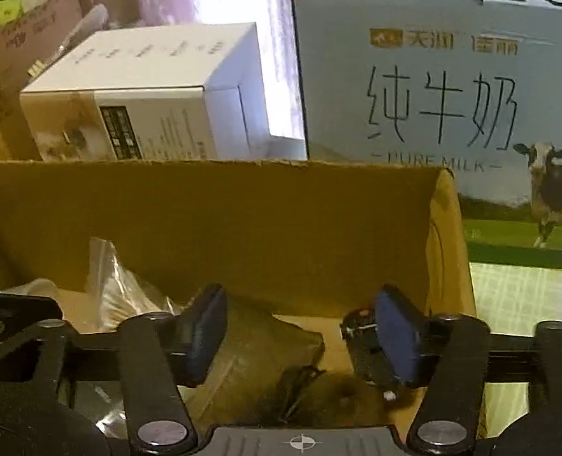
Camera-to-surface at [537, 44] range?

Roughly 0.213m

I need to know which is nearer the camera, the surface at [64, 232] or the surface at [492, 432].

The surface at [492, 432]

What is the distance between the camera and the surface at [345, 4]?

Roughly 0.233m

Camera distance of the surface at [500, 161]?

Roughly 0.270m

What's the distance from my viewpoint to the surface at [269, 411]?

Roughly 0.252m

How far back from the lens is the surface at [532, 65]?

Roughly 0.222m

